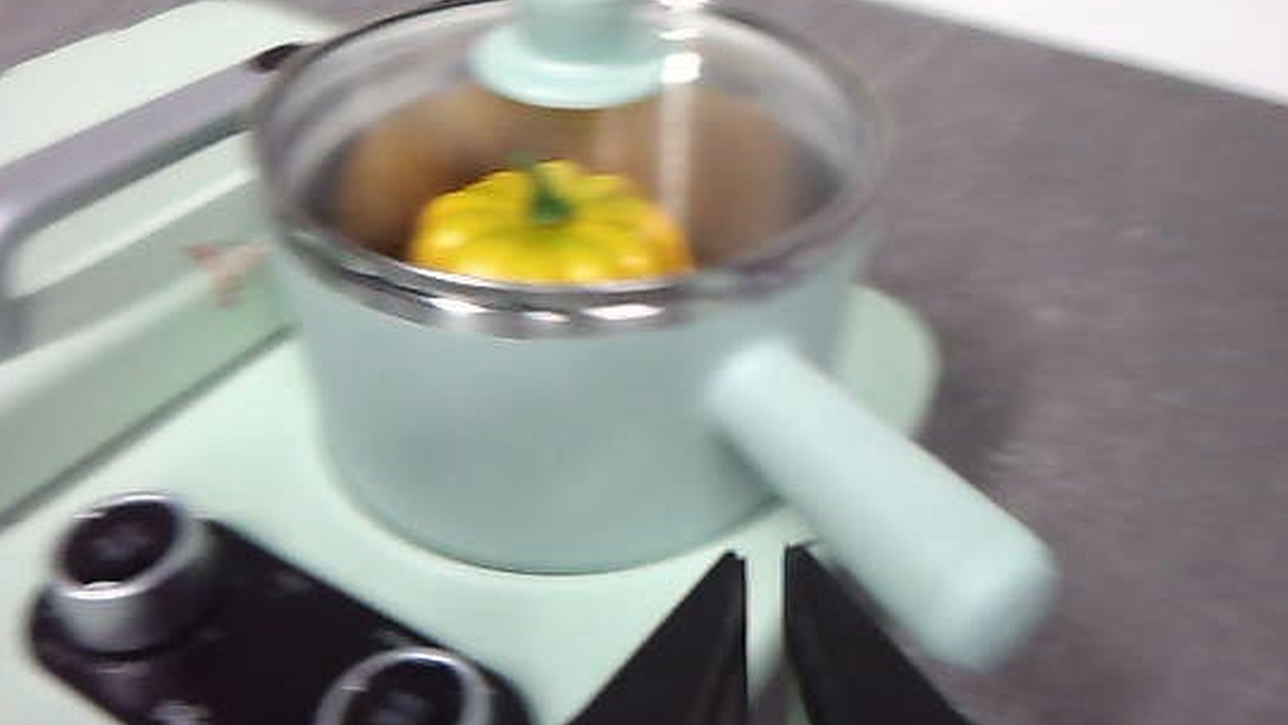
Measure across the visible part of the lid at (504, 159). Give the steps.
True size ≈ 15.8 cm
Edge pixels: (277, 228), (834, 60)
Size in pixels = sqrt((834 - 277)^2 + (228 - 60)^2) = 582 px
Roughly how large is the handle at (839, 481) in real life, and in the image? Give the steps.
True size ≈ 8.6 cm
Edge pixels: (715, 384), (1031, 631)
Size in pixels = sqrt((1031 - 715)^2 + (631 - 384)^2) = 401 px
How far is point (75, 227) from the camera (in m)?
0.308
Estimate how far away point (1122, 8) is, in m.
0.672
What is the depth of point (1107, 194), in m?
0.557
